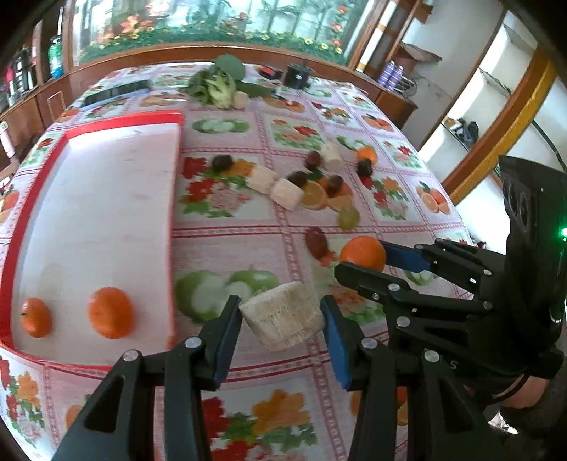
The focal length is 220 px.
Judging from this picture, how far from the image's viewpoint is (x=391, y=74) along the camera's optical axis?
0.970 meters

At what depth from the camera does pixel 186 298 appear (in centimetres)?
15.4

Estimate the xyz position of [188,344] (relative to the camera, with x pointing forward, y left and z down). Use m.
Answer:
(0.074, 0.036, 0.039)

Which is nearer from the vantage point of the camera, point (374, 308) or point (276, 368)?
point (276, 368)

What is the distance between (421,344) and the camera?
75mm

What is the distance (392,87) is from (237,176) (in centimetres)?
151.6

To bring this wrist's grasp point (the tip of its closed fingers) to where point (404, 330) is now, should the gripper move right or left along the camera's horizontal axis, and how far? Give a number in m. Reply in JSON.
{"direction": "right", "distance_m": 0.057}

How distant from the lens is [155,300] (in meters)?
0.143

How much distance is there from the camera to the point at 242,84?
13.98 inches

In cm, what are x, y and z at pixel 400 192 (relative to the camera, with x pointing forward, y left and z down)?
(31.0, -19.8, -8.6)

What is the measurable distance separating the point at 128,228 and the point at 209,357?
15.5 cm

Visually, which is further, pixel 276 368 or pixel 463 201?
pixel 463 201

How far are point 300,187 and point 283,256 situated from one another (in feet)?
0.302

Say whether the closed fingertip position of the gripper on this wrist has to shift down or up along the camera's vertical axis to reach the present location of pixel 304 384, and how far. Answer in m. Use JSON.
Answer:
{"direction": "down", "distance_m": 0.071}

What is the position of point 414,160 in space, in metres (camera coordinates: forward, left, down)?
(0.379, -0.290, -0.181)

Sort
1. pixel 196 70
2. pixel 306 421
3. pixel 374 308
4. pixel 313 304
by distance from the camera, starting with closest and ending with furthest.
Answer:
pixel 313 304 < pixel 306 421 < pixel 374 308 < pixel 196 70

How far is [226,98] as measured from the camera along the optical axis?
0.936 ft

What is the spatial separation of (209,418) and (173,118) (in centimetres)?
32.7

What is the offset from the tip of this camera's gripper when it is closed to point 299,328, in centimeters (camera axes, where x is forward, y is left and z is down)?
(-3.5, -0.9, 0.4)

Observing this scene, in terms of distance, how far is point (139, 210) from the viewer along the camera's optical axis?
17.5cm

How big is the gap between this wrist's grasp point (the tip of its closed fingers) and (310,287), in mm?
63

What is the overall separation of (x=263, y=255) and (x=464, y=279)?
169 millimetres

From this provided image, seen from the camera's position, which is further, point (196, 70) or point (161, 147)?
point (196, 70)

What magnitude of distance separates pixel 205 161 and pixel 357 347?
238 mm

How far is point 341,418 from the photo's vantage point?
0.419 ft

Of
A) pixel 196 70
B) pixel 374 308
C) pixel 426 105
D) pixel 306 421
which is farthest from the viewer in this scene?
pixel 426 105

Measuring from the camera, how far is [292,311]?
0.097m
